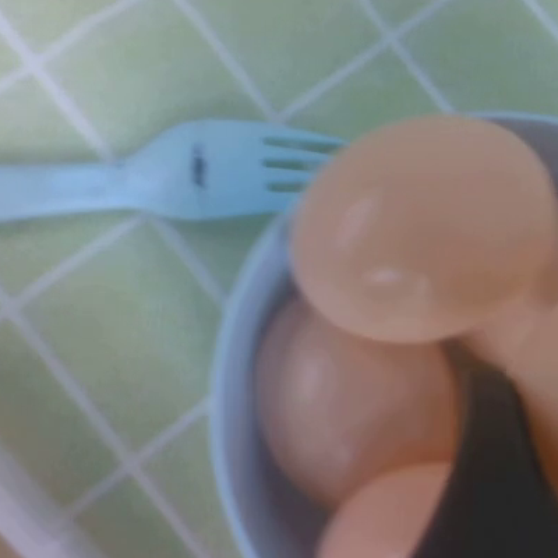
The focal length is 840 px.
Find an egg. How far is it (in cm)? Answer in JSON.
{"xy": [423, 228], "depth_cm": 15.6}
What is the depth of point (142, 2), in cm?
23.8
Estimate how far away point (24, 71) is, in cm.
22.9
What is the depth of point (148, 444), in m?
0.21
